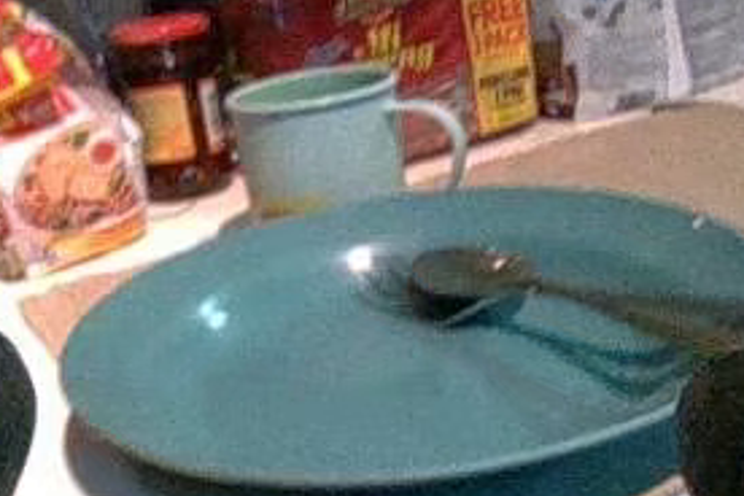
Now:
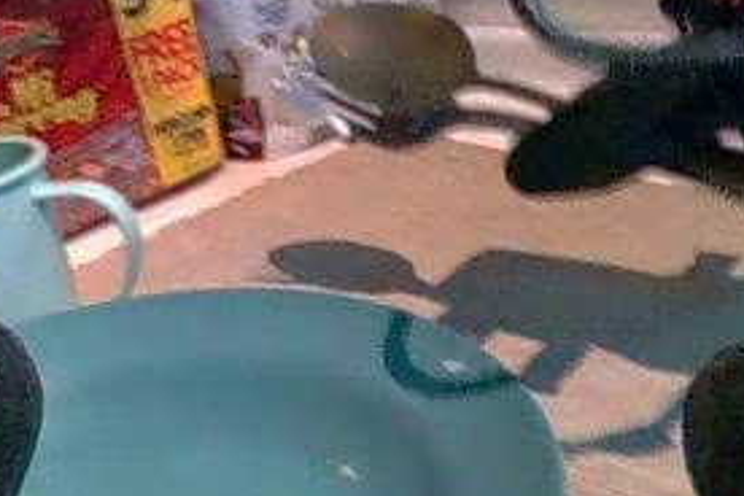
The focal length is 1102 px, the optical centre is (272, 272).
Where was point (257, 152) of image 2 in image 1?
[567, 112]
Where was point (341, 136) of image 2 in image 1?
[645, 105]
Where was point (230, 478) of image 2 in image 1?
[519, 324]
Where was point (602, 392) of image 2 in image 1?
out of view
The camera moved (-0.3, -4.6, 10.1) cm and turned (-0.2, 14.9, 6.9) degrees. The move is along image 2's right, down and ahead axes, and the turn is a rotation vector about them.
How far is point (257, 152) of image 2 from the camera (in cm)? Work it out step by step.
Match in image 1: (567, 112)
Lens distortion: small
Corrected for the turn = (567, 112) rotated by (0.2, -14.9, -6.9) degrees = (254, 97)
Parallax in y = 97 - 152 = -55 px
Pixels from centre = 97 - 272 = -175 px
Depth = (focal length · move down - pixels from centre · move ahead) / parallax = (1102 · (-4.6) - (-175) · 10.1) / (-55) = (-5069.2 - (-1767.5)) / (-55) = -3301.7 / (-55) = 60.0 cm
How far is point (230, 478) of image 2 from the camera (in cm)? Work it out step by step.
Match in image 1: (519, 324)
Lens distortion: small
Corrected for the turn = (519, 324) rotated by (0.2, -14.9, -6.9) degrees = (233, 307)
Parallax in y = 307 - 478 = -171 px
Pixels from centre = 307 - 272 = 35 px
Depth = (focal length · move down - pixels from centre · move ahead) / parallax = (1102 · (-4.6) - 35 · 10.1) / (-171) = (-5069.2 - 353.5) / (-171) = -5422.7 / (-171) = 31.7 cm
